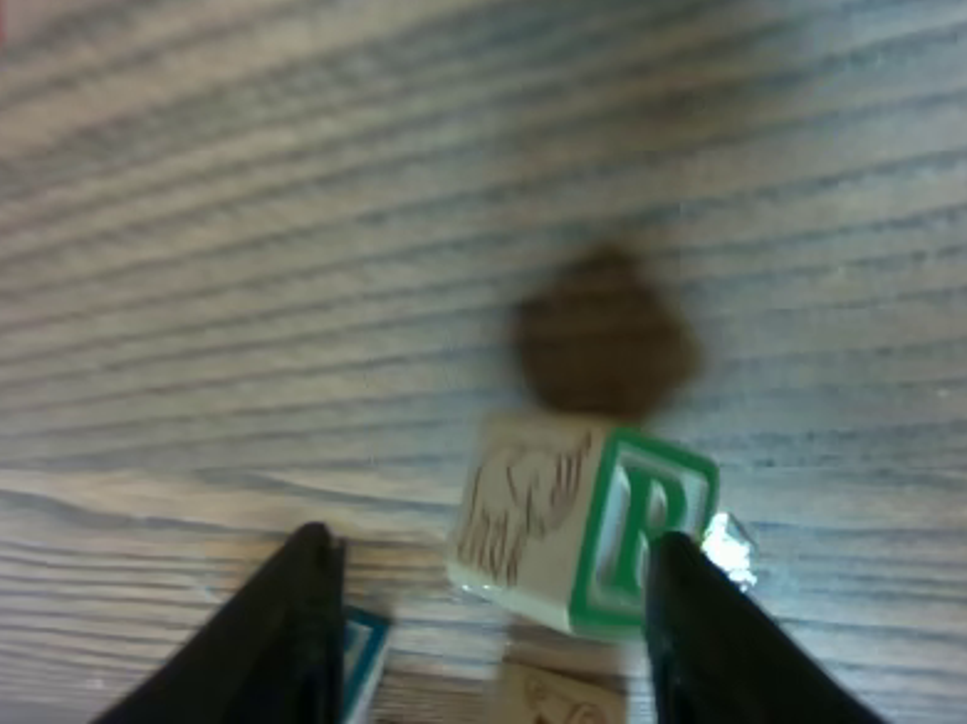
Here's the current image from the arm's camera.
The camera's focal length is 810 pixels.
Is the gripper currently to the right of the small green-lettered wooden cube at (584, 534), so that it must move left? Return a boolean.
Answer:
False
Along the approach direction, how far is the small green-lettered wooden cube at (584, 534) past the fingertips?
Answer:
About 2.2 cm
